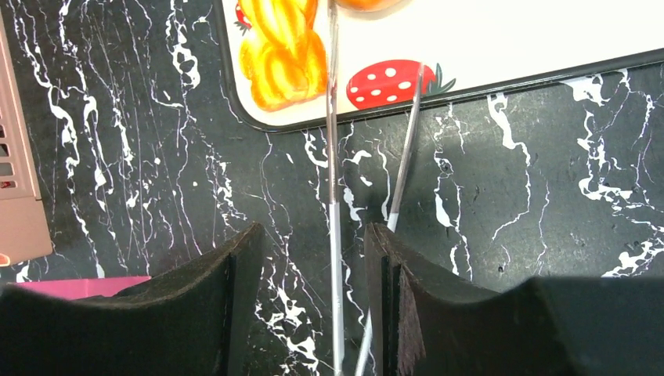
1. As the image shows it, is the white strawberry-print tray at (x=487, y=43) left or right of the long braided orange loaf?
right
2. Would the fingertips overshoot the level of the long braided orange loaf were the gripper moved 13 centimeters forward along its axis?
no
